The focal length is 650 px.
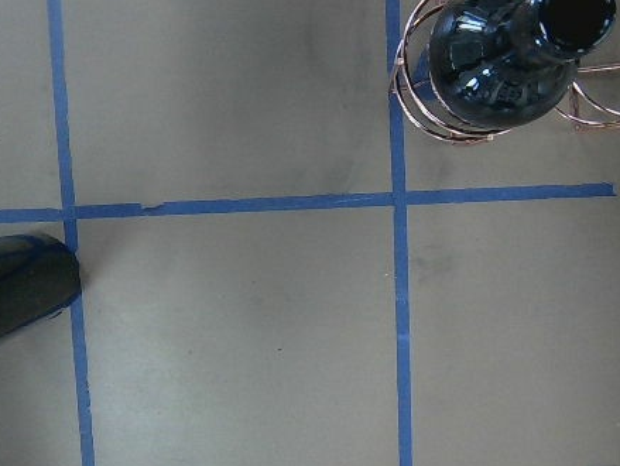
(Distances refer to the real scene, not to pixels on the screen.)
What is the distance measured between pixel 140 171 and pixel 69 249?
0.080 metres

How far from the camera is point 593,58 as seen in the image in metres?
0.456

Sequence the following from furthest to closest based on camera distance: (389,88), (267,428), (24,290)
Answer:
(267,428)
(389,88)
(24,290)

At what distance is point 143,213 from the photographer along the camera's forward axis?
49.1cm

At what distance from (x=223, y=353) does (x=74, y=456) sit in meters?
0.145

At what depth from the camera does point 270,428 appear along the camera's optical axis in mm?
498

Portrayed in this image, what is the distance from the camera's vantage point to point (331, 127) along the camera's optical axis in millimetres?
474

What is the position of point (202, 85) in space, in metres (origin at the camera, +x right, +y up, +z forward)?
(-0.078, 0.107, 0.478)

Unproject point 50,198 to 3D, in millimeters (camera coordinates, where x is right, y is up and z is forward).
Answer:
(-193, 26, 495)

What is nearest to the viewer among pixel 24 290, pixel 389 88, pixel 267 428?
pixel 24 290

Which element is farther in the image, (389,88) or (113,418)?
(113,418)

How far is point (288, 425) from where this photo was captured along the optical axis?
497 mm

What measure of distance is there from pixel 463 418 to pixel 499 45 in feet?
1.005

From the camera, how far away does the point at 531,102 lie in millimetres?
300

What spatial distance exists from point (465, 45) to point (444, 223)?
0.639 feet

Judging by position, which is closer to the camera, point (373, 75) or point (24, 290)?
point (24, 290)

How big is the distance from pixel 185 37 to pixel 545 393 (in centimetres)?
37.3

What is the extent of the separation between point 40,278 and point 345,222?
8.33 inches

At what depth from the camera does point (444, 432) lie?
19.25 inches

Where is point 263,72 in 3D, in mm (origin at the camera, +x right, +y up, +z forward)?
(-33, 116, 474)

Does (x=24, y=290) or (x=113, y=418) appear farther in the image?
(x=113, y=418)

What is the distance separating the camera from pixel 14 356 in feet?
1.667

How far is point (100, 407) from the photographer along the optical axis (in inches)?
19.95
